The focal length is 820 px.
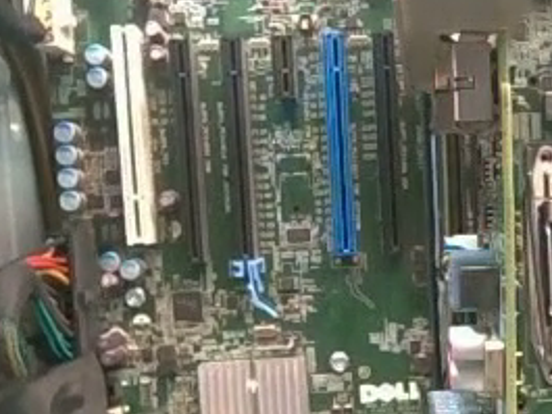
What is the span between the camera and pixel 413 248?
343 millimetres

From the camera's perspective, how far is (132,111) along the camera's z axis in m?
0.34

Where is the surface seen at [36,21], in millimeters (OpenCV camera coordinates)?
(-83, -65, 315)

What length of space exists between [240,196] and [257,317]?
5.1 centimetres

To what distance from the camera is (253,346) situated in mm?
349

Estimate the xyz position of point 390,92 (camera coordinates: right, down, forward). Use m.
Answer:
(0.047, -0.047, 0.340)

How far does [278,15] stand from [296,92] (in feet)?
0.11

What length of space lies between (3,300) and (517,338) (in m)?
0.20

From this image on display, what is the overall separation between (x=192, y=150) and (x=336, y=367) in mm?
107

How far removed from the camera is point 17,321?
289 millimetres

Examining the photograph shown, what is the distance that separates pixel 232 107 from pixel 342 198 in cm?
5.8

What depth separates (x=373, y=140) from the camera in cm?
34.4

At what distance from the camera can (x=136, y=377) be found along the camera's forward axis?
1.158ft

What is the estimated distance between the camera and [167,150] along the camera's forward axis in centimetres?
35.2

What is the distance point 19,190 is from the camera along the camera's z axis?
338mm

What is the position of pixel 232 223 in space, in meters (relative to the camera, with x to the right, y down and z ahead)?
(-0.017, 0.007, 0.349)

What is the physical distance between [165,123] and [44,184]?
0.175 ft

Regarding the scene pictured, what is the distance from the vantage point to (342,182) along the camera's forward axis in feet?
1.11
